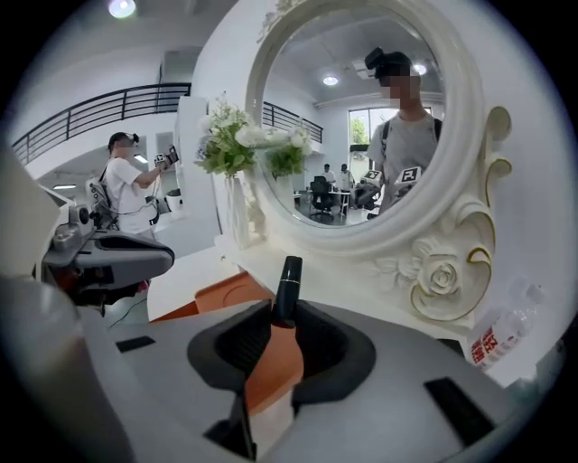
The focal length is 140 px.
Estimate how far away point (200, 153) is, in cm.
29.3
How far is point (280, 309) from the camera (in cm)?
10.7
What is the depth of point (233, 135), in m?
0.239
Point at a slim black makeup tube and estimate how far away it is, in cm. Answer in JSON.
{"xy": [289, 286], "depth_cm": 12.3}
